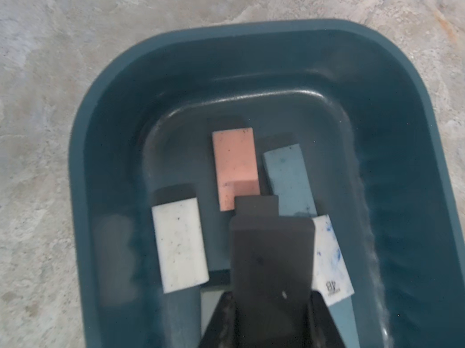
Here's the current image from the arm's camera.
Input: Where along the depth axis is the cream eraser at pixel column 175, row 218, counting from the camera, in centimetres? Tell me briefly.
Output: Around 17 cm.
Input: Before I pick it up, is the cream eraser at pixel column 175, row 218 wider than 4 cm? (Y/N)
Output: N
